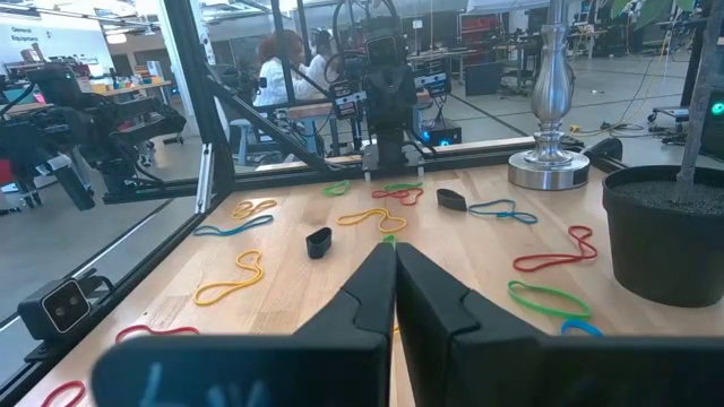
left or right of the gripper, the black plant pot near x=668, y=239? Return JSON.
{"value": "right"}
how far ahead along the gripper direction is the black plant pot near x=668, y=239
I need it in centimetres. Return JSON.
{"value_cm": 17.3}
